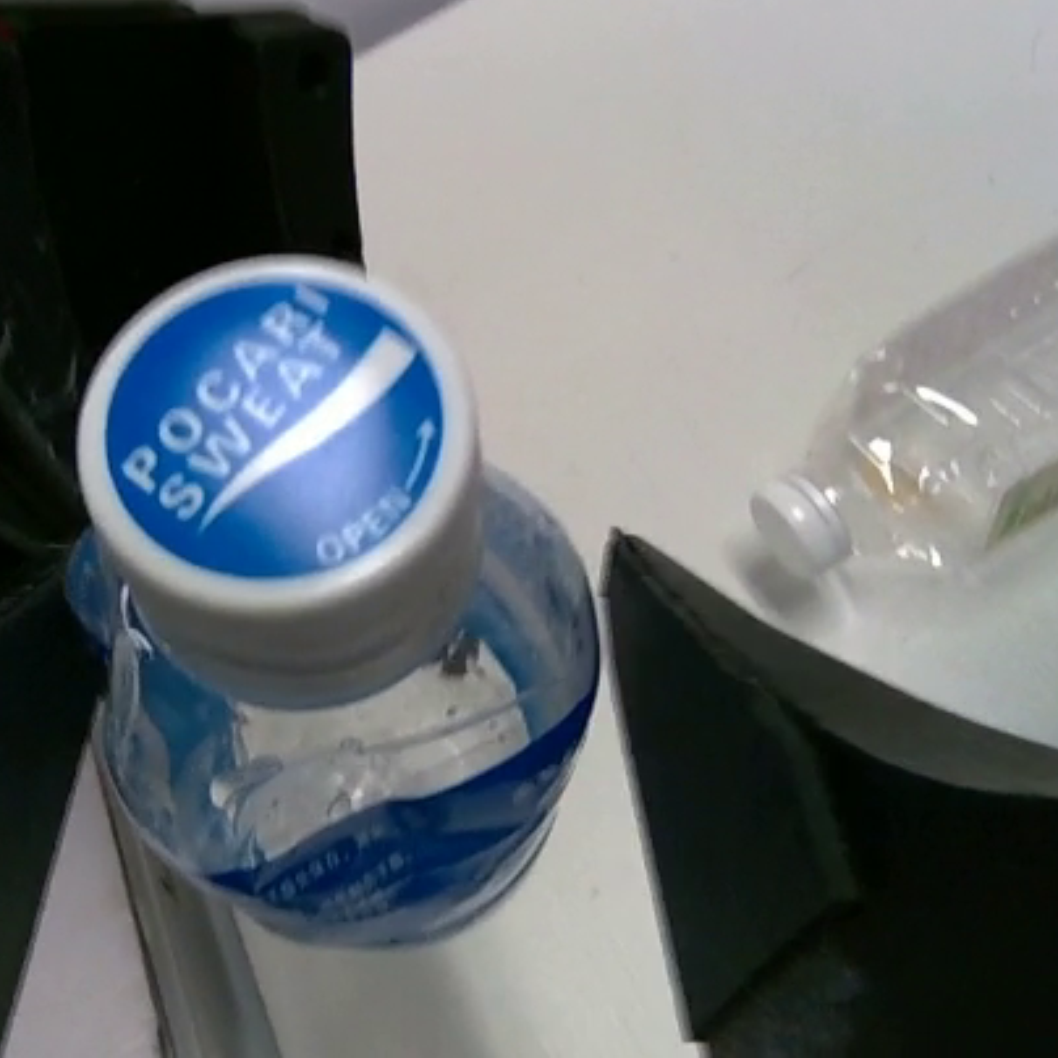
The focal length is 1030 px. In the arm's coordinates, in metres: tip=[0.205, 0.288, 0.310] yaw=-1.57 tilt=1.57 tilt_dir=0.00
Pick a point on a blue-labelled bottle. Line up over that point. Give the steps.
Blue-labelled bottle: pixel (344, 619)
Where the gripper would land: (600, 983)
Gap right in the image ~ 0.017 m (measured parallel to the ground, though from here the point appears left of the landing spot)
Gap up in the image ~ -0.042 m (measured parallel to the ground, though from here the point appears above the landing spot)
Image right, in the arm's axes = (cos(yaw), sin(yaw)) = (cos(-1.57), sin(-1.57)) = (0.001, -1.000)
Image up, in the arm's axes = (-sin(yaw), cos(yaw)) = (1.000, 0.001)
Move = gap right * image right + gap up * image up = 0.017 * (0.001, -1.000) + (-0.042) * (1.000, 0.001) = (-0.042, -0.017) m
Goal = tip + move = (0.205, 0.288) + (-0.042, -0.017) = (0.163, 0.271) m
Distance to move = sqrt((-0.042)**2 + (-0.017)**2) = 0.045 m
Lined up before moving (within 0.02 m)? 0.045 >= 0.02, so no
